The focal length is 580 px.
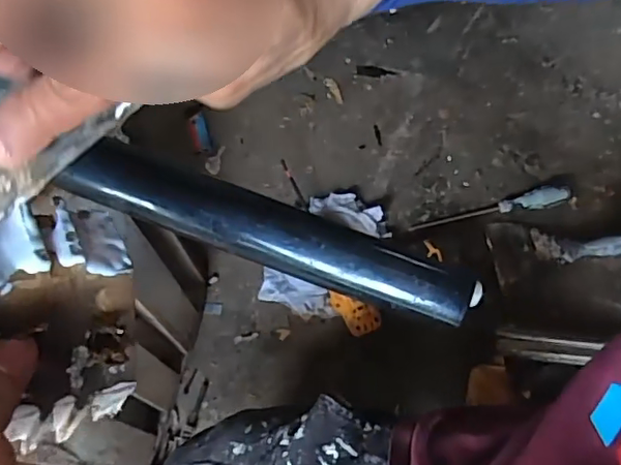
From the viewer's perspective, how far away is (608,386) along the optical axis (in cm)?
29.3

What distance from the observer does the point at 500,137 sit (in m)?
0.973

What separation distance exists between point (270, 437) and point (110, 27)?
0.455 metres

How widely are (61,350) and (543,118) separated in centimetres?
92.4

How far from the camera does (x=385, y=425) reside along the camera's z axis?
523mm

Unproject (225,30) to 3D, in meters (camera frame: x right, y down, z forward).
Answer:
(-0.030, -0.071, 0.205)

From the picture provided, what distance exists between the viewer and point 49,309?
0.238m

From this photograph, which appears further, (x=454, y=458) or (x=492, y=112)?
(x=492, y=112)

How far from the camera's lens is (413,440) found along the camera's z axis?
0.498 meters

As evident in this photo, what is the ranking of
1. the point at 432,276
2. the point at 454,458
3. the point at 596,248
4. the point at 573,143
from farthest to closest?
the point at 573,143 → the point at 596,248 → the point at 454,458 → the point at 432,276

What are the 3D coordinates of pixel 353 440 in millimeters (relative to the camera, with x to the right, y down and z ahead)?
(39, 188, 524)

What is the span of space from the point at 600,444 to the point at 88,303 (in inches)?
10.38

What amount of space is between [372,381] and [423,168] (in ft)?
1.178

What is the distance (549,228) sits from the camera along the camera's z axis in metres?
0.879

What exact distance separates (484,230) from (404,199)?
0.439 ft

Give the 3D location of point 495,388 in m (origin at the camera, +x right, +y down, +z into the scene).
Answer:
(0.233, 0.196, 0.727)

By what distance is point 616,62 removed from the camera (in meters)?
1.013

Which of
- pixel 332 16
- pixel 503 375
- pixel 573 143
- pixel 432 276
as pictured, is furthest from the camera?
pixel 573 143

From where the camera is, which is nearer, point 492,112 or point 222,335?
point 222,335

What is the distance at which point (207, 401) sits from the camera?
81.4cm

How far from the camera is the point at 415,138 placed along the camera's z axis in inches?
39.22

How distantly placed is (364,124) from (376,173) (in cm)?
9.4
